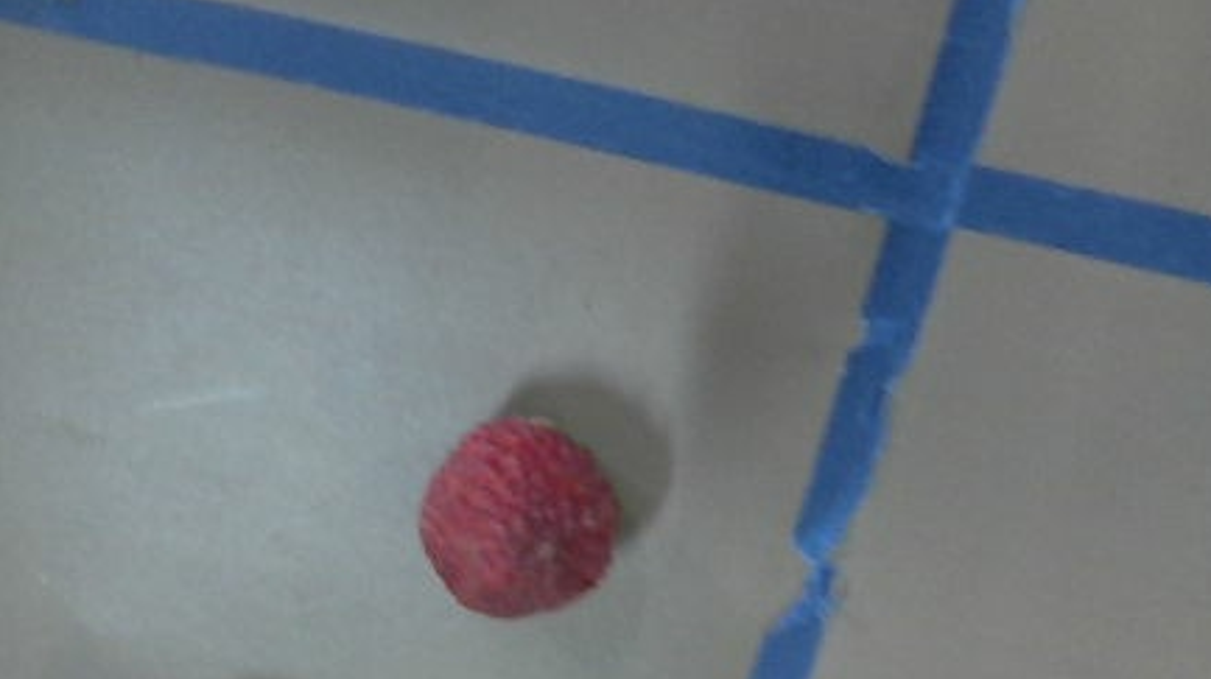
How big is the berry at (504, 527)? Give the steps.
Physical size ~ 2.9 cm
Edges: (437, 572), (598, 465)
Size in pixels = sqrt((598 - 437)**2 + (572 - 465)**2) = 193 px
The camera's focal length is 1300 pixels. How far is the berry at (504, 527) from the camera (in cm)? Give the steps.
Distance from the camera = focal length * physical size / size in pixels = 1300 * 2.9 / 193 = 19.5 cm
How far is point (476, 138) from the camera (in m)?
0.201
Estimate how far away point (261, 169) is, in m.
0.207
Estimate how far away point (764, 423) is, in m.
0.208
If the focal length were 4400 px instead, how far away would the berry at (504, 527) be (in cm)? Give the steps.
Distance from the camera = focal length * physical size / size in pixels = 4400 * 2.9 / 193 = 66.1 cm
